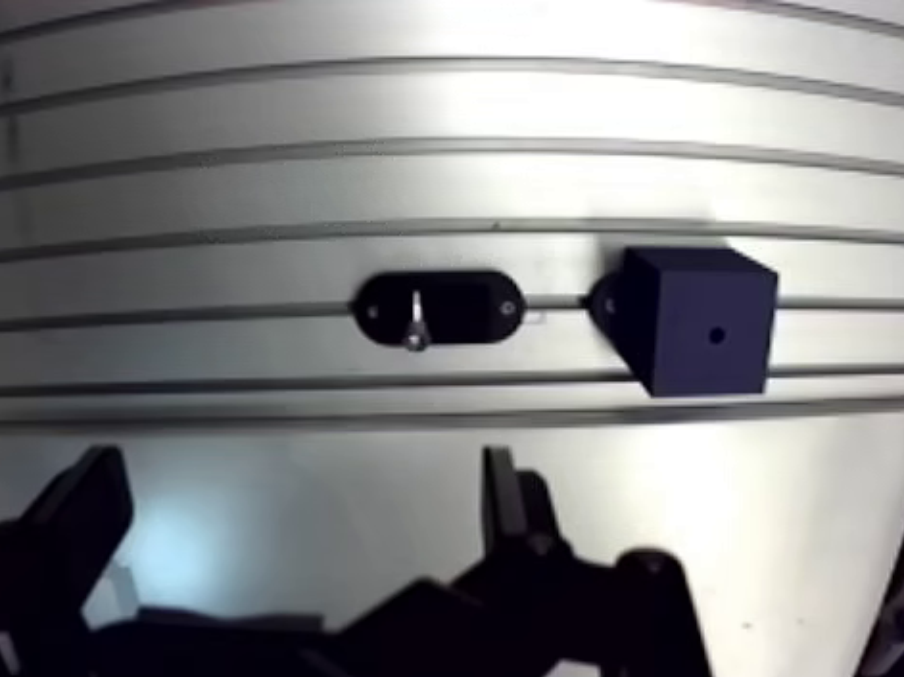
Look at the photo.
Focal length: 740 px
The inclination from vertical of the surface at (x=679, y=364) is 88°.
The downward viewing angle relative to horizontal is 74°.
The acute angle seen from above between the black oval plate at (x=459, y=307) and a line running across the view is 0°.
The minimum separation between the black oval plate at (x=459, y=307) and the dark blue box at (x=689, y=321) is 0.056 m.
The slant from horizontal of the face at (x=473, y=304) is 19°.
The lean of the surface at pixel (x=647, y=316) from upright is 9°.
